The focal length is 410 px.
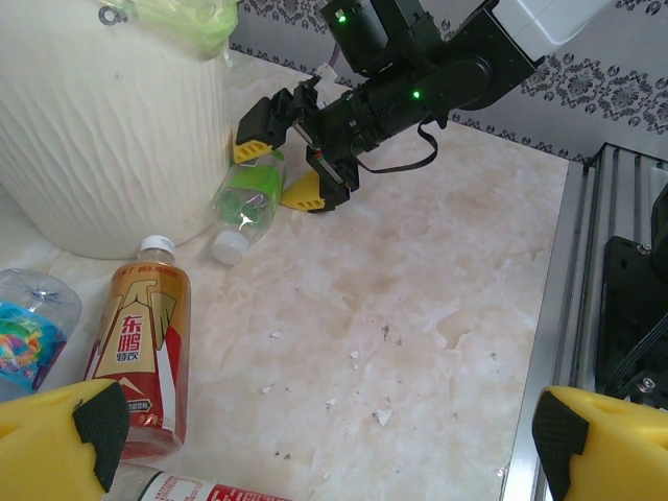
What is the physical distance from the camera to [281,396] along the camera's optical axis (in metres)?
0.335

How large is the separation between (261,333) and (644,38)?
1.919 feet

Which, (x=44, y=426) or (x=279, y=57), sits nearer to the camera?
(x=44, y=426)

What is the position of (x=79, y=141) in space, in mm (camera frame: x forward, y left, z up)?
(296, 180, 82)

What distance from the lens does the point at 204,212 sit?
430 millimetres

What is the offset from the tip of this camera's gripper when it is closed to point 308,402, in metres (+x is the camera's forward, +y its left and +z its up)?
(0.240, 0.016, -0.086)

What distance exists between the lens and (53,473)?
0.232 ft

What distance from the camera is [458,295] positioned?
16.19 inches

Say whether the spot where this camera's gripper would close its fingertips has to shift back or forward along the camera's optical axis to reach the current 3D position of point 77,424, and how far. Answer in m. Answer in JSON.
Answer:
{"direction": "back", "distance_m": 0.017}

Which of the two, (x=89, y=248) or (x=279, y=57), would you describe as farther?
(x=279, y=57)

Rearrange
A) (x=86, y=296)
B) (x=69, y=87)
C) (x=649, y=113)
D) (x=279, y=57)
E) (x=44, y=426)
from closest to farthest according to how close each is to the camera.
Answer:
(x=44, y=426) → (x=69, y=87) → (x=86, y=296) → (x=649, y=113) → (x=279, y=57)

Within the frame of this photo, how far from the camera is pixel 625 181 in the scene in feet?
1.813

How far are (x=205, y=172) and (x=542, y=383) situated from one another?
36.4 cm

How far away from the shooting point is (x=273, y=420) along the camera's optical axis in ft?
1.057

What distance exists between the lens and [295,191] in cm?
46.5

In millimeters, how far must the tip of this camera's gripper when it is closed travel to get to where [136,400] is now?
216

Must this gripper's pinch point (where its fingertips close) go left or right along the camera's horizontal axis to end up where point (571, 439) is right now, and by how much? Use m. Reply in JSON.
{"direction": "right", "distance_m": 0.048}

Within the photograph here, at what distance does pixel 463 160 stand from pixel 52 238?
497mm

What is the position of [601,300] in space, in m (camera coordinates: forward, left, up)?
(0.422, -0.285, -0.048)

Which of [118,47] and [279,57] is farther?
[279,57]

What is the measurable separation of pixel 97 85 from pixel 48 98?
0.032 metres

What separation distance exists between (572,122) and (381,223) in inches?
14.74

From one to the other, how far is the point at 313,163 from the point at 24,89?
229 millimetres

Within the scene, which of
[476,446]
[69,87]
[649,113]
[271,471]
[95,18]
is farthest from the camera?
[649,113]

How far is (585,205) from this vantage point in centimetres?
52.8

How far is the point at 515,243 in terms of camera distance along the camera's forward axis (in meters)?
0.464

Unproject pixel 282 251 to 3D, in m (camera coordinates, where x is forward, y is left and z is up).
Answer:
(0.434, 0.047, 0.003)
